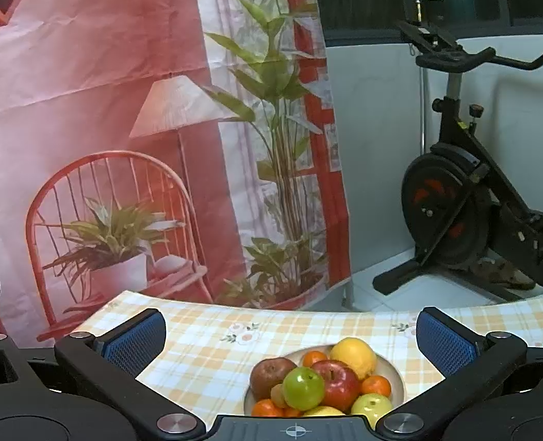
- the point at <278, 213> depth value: 1079 mm
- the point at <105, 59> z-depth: 726 mm
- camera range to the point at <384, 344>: 527 mm
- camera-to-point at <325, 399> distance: 391 mm
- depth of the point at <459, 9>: 1439 mm
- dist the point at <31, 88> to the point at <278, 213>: 719 mm
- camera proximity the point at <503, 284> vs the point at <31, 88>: The point at <31, 88>
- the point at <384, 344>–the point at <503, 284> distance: 1079 mm
